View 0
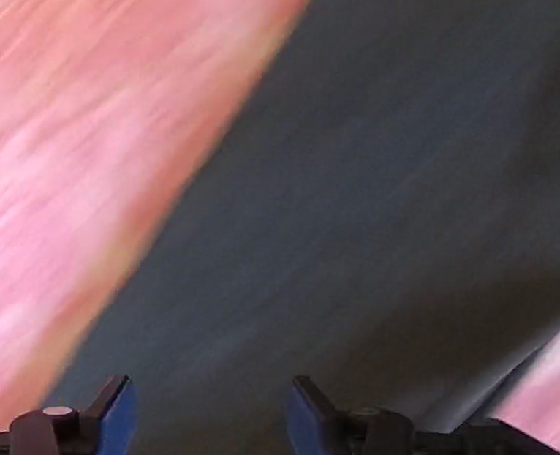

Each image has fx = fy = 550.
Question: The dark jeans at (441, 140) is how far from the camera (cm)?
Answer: 23

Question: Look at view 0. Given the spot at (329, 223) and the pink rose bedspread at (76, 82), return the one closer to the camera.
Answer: spot at (329, 223)

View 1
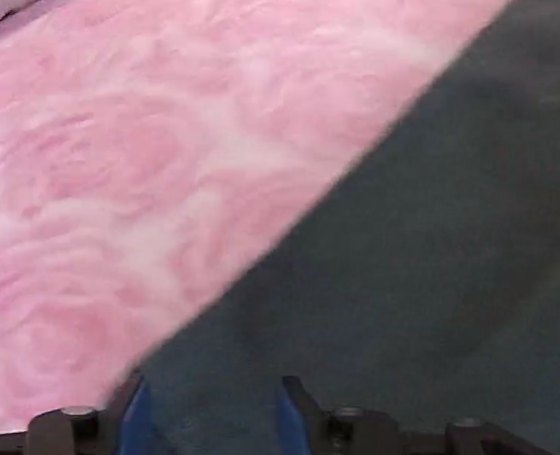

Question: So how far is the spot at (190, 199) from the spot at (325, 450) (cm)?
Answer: 18

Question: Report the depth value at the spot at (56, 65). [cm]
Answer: 35

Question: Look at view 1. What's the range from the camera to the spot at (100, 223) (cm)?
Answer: 25

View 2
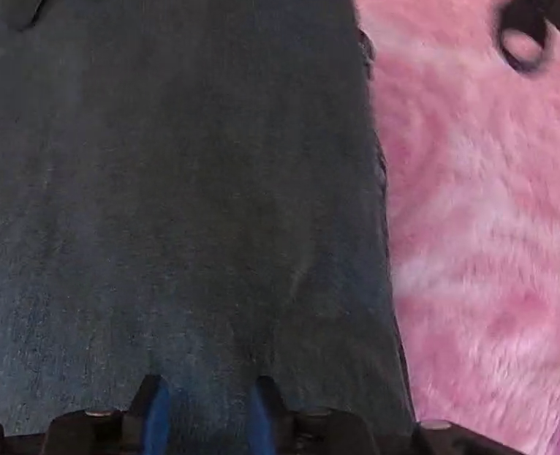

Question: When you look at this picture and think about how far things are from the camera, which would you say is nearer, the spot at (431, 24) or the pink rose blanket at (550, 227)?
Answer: pink rose blanket at (550, 227)

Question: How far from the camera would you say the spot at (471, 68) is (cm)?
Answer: 29

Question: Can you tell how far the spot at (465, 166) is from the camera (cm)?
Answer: 26

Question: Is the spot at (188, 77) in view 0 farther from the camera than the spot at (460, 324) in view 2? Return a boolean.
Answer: true

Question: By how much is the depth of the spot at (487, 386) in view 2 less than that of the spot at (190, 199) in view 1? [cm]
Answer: 6

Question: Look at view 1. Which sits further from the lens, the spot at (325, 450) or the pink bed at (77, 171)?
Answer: pink bed at (77, 171)

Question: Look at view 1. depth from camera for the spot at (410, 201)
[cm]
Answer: 24

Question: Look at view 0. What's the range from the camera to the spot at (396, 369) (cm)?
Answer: 23

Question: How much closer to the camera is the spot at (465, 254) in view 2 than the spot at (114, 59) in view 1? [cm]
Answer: 11

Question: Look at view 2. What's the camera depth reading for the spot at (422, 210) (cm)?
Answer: 24

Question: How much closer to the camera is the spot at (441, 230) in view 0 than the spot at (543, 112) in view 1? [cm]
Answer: 5

